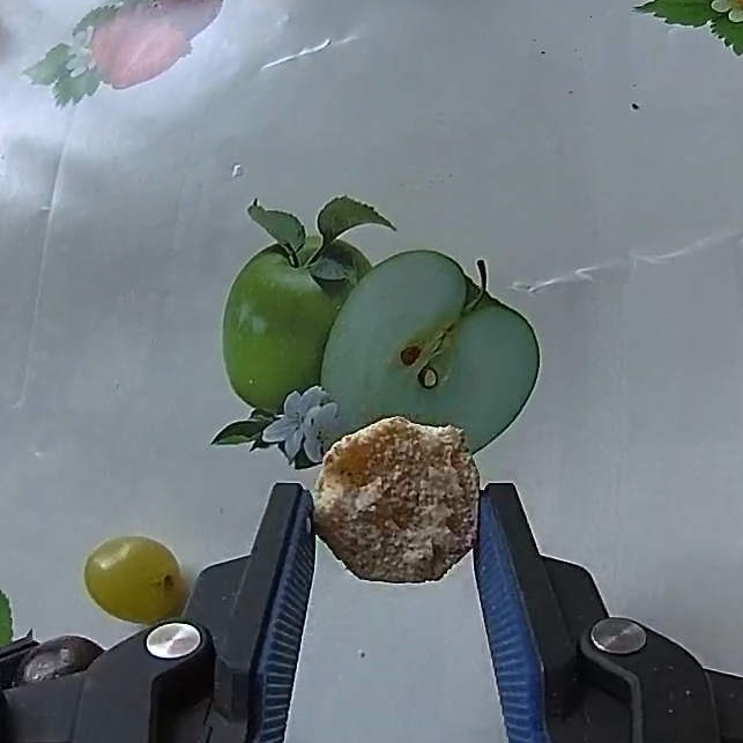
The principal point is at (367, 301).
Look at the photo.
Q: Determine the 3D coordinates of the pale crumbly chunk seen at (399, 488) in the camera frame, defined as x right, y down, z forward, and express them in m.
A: 0.002, 0.028, 0.117
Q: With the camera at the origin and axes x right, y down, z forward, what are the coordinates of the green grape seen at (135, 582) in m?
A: -0.066, 0.068, 0.168
